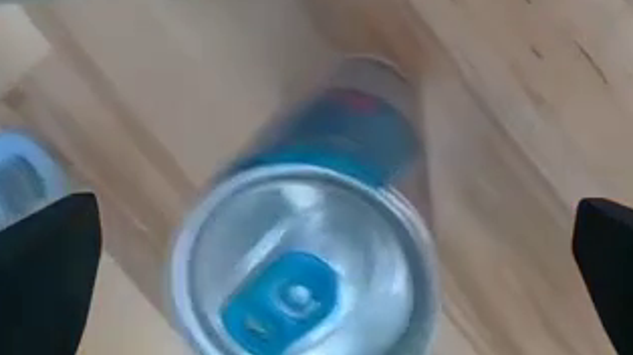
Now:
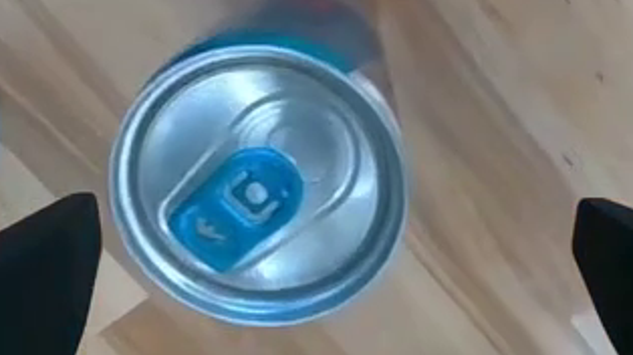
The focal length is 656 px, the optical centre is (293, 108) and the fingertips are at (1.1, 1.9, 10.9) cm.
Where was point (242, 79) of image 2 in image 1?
[287, 191]
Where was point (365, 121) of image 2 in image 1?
[396, 231]
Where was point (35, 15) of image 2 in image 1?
[105, 96]
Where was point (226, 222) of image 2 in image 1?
[272, 319]
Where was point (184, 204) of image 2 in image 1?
[235, 302]
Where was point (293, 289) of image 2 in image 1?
out of view
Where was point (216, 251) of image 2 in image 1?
[263, 344]
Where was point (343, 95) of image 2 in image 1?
[376, 208]
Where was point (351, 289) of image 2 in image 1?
out of view
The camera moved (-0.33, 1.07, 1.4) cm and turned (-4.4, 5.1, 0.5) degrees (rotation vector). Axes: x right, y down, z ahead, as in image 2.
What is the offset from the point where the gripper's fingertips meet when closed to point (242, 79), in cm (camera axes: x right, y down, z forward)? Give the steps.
Same point in image 1: (287, 191)
Lens distortion: small
Without the rotation = (287, 191) rotated by (4.4, -5.1, -0.5) degrees = (229, 141)
Disparity in y = 141 - 79 = 62 px
Pixels from centre = 141 - 108 = 33 px
Depth = (focal length * move down - pixels from centre * move ahead) / disparity = (656 * 1.07 - 33 * 1.4) / 62 = (701.92 - 46.2) / 62 = 655.72 / 62 = 10.6 cm
Right of the camera = (x - centre x) * depth / focal length = (242 - 293) * 10.6 / 656 = -0.8 cm
Down from the camera = (y - centre y) * depth / focal length = (79 - 108) * 10.6 / 656 = -0.5 cm
From the fingertips = (right, down, depth) - fingertips = (-0.8, -0.5, 10.6) - (1.1, 1.9, 10.9) = (-1.9, -2.4, -0.3) cm
Between the fingers? no
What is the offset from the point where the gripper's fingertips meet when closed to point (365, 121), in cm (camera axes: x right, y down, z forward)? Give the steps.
Same point in image 1: (396, 231)
Lens distortion: small
Without the rotation = (396, 231) rotated by (4.4, -5.1, -0.5) degrees = (337, 178)
Disparity in y = 178 - 121 = 57 px
Pixels from centre = 178 - 108 = 70 px
Depth = (focal length * move down - pixels from centre * move ahead) / disparity = (656 * 1.07 - 70 * 1.4) / 57 = (701.92 - 98) / 57 = 603.92 / 57 = 10.6 cm
Right of the camera = (x - centre x) * depth / focal length = (365 - 293) * 10.6 / 656 = 1.2 cm
Down from the camera = (y - centre y) * depth / focal length = (121 - 108) * 10.6 / 656 = 0.2 cm
From the fingertips = (right, down, depth) - fingertips = (1.2, 0.2, 10.6) - (1.1, 1.9, 10.9) = (0.1, -1.7, -0.3) cm
Between the fingers? maybe
